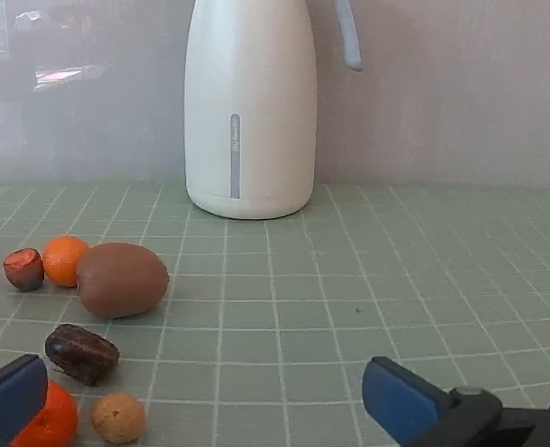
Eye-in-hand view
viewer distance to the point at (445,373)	0.278 m
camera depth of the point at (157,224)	0.450 m
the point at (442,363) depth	0.286 m
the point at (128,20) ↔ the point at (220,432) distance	0.453 m
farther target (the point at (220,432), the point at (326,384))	the point at (326,384)
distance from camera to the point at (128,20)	0.500 m
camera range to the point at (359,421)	0.242 m
